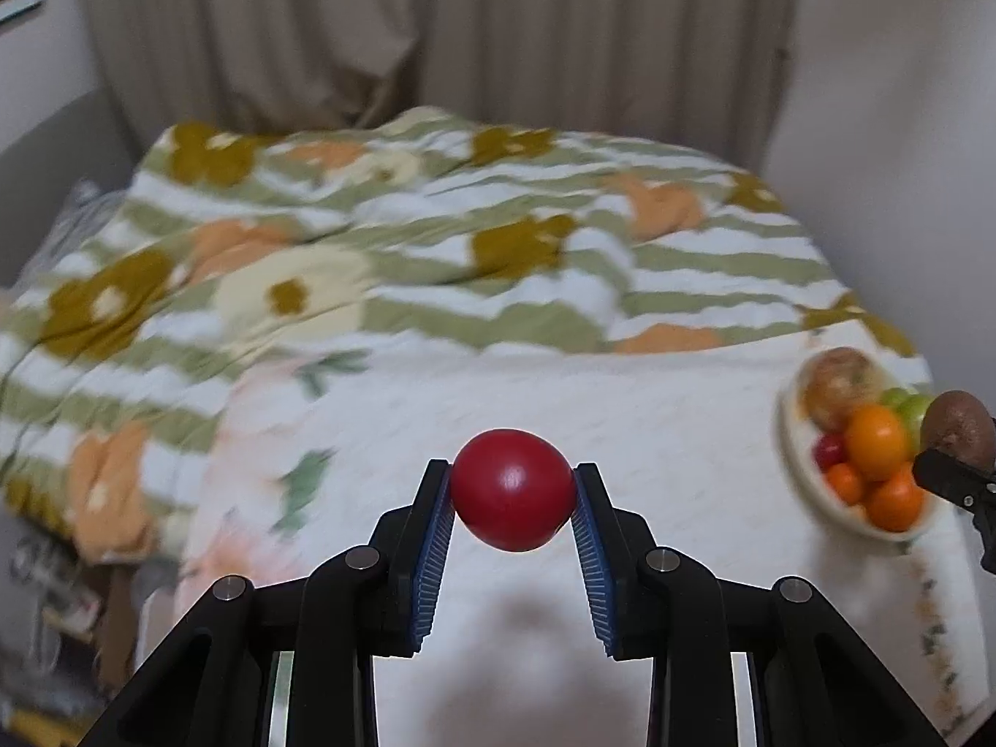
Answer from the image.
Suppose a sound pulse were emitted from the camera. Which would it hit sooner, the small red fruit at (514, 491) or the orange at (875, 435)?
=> the small red fruit
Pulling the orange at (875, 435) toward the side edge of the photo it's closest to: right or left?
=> right
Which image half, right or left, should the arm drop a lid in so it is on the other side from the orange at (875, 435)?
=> left
